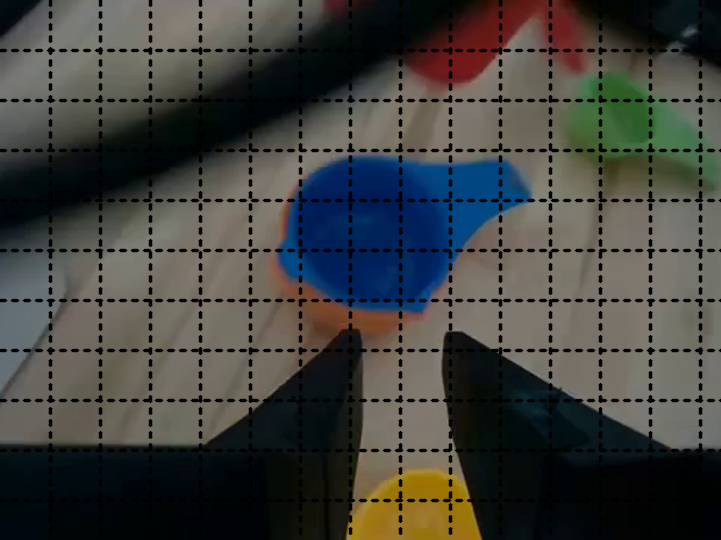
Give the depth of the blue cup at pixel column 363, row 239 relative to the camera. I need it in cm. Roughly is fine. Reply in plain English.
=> The image puts the blue cup at pixel column 363, row 239 at a depth of 26 centimetres.
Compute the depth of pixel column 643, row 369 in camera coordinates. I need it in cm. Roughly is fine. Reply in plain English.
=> Pixel column 643, row 369 is at a depth of 29 centimetres.
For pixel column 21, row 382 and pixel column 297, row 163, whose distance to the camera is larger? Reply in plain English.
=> Given pixel column 21, row 382 and pixel column 297, row 163, the farther one from the lens is pixel column 297, row 163.
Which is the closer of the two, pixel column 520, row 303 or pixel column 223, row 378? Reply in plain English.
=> Between pixel column 520, row 303 and pixel column 223, row 378, the one more in the foreground is pixel column 223, row 378.
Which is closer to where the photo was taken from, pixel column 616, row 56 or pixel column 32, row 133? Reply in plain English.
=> Checking pixel column 616, row 56 against pixel column 32, row 133, the one with less depth is pixel column 32, row 133.
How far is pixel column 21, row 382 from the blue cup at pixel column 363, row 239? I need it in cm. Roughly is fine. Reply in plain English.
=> Pixel column 21, row 382 and the blue cup at pixel column 363, row 239 sit about 18 centimetres from each other.
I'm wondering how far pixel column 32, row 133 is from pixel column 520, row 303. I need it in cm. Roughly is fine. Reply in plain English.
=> Pixel column 32, row 133 lies at a distance from pixel column 520, row 303 of about 30 centimetres.
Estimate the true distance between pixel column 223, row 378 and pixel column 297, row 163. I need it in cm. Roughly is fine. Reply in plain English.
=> A straight line from pixel column 223, row 378 to pixel column 297, row 163 would be 14 centimetres long.
